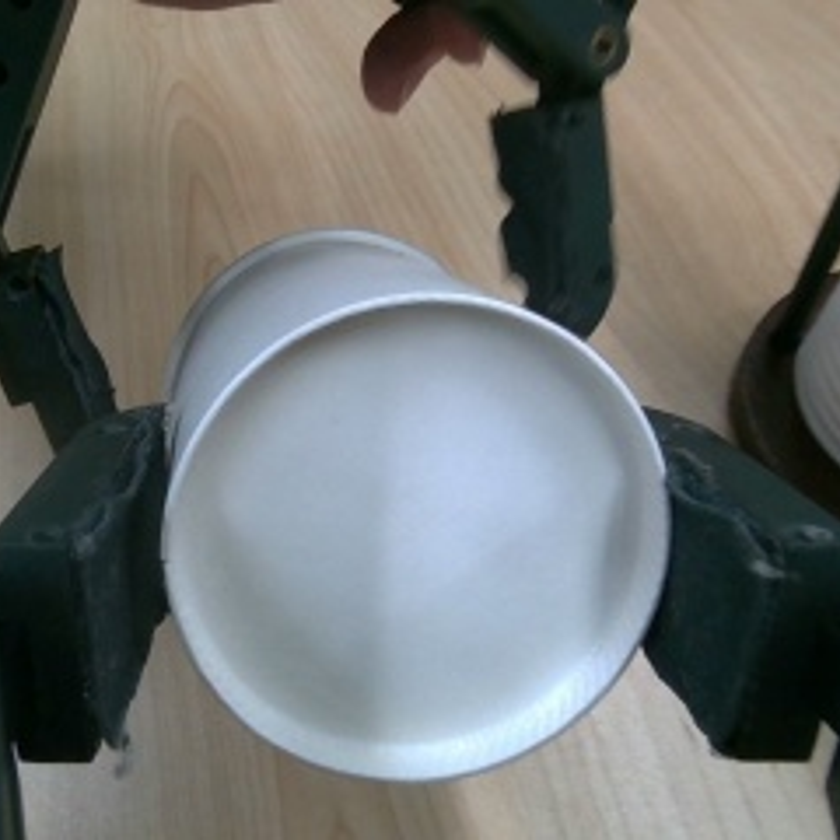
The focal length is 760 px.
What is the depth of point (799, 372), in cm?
19.4
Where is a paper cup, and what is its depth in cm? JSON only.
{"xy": [421, 519], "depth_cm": 8.4}
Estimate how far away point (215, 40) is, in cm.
35.2
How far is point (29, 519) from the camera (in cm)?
7.2
